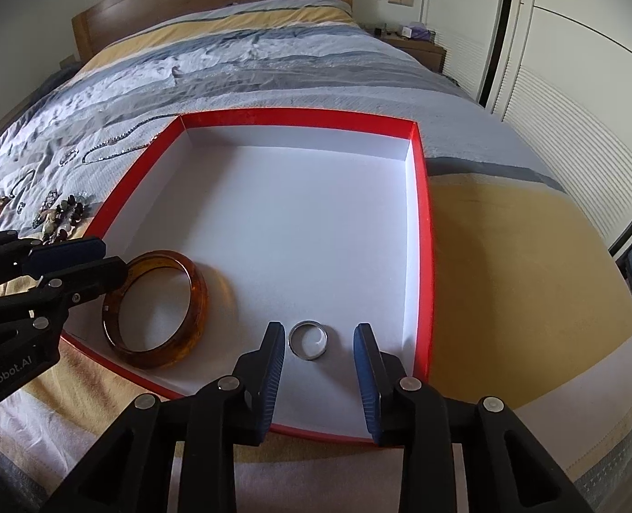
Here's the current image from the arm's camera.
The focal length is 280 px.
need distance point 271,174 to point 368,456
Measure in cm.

19.7 cm

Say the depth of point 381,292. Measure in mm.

151 mm

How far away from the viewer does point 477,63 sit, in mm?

955 mm

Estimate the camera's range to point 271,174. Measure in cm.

20.9 cm

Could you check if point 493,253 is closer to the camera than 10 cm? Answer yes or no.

no

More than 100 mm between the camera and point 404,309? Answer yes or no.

yes

